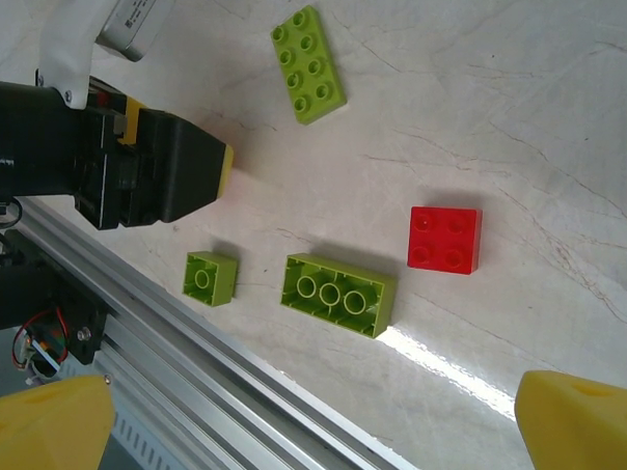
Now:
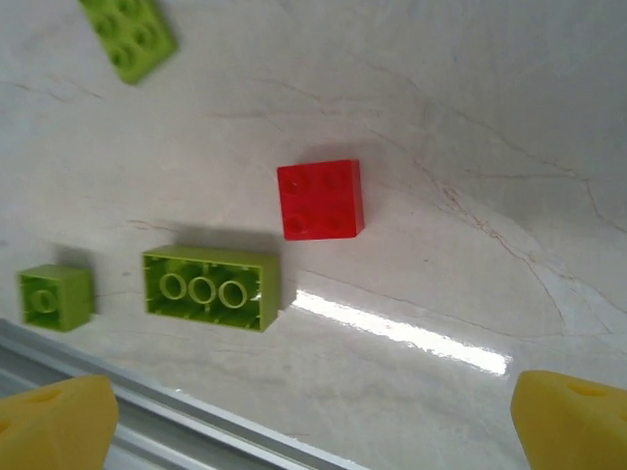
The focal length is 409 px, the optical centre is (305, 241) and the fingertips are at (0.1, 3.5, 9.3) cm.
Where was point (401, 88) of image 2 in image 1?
[531, 157]
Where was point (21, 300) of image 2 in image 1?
[184, 275]
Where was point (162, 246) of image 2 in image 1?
[301, 253]
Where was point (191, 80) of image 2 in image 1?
[352, 127]
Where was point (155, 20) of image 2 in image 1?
[333, 79]
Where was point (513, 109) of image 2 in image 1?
out of view
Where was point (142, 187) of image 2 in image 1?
[294, 204]
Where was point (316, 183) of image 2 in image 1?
[443, 224]
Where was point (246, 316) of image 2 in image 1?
[361, 323]
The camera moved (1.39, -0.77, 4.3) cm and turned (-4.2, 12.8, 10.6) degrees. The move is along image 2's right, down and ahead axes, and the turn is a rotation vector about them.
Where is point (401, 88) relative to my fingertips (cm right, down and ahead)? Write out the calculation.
Same point in image 1: (531, 157)
Lens distortion: small
With the camera's turn undone = (531, 157) rotated by (4.2, -12.8, -10.6) degrees = (407, 104)
Shift in y = 104 - 88 = 16 px
Pixels from centre = 104 - 241 = -137 px
Depth = (focal length * move down - pixels from centre * move ahead) / shift = (409 * (-0.77) - (-137) * 4.3) / 16 = (-314.93 - (-589.1)) / 16 = 274.17 / 16 = 17.1 cm
Right of the camera = (x - centre x) * depth / focal length = (401 - 305) * 17.1 / 409 = 4.0 cm
Down from the camera = (y - centre y) * depth / focal length = (88 - 241) * 17.1 / 409 = -6.4 cm
Offset = (right, down, depth) - fingertips = (4.0, -6.4, 17.1) - (0.1, 3.5, 9.3) = (3.9, -9.9, 7.8) cm
Between the fingers? no
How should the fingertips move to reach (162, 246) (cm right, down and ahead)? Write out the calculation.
Same point in image 1: (301, 253)
Lens distortion: small
With the camera's turn undone = (301, 253) rotated by (4.2, -12.8, -10.6) degrees = (208, 232)
Shift in x = 208 - 162 = 46 px
Pixels from centre = 208 - 305 = -97 px
Depth = (focal length * move right - pixels from centre * move ahead) / shift = (409 * 1.39 - (-97) * 4.3) / 46 = (568.51 - (-417.1)) / 46 = 985.61 / 46 = 21.4 cm
Right of the camera = (x - centre x) * depth / focal length = (162 - 305) * 21.4 / 409 = -7.5 cm
Down from the camera = (y - centre y) * depth / focal length = (246 - 241) * 21.4 / 409 = 0.3 cm
Offset = (right, down, depth) - fingertips = (-7.5, 0.3, 21.4) - (0.1, 3.5, 9.3) = (-7.6, -3.2, 12.1) cm
Between the fingers? no
